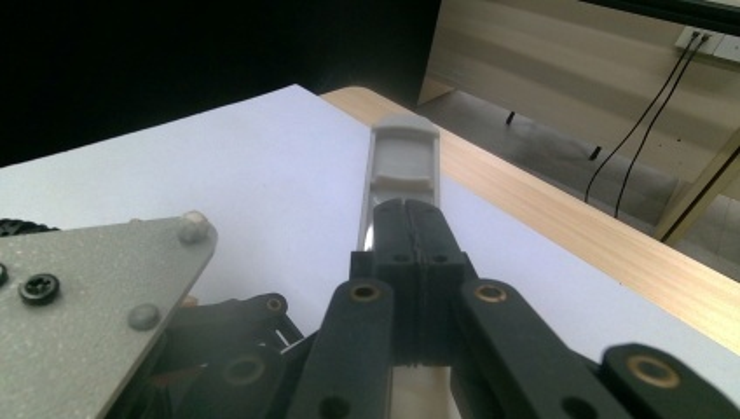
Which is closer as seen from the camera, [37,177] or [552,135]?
[37,177]

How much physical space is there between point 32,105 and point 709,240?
6.191ft

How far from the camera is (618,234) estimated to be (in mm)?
336

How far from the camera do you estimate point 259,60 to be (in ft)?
2.424

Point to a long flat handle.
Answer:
(397, 180)

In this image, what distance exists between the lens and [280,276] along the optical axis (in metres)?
0.250

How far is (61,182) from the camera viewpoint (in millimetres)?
306

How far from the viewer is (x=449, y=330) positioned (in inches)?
3.15

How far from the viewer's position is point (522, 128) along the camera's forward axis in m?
1.829

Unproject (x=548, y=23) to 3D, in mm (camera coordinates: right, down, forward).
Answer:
(550, -569, 1154)

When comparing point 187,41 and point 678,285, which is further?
point 187,41

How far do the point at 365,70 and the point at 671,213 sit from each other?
107.6 centimetres

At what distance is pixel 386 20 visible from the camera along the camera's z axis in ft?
3.218

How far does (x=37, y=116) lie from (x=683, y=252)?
174.0cm

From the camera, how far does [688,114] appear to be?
105.2 centimetres

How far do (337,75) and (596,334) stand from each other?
0.844 meters

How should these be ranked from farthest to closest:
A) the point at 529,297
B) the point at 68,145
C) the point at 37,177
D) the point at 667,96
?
the point at 667,96
the point at 68,145
the point at 37,177
the point at 529,297

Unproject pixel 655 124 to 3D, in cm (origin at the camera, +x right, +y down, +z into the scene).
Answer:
(84.5, -24.9, 111.3)
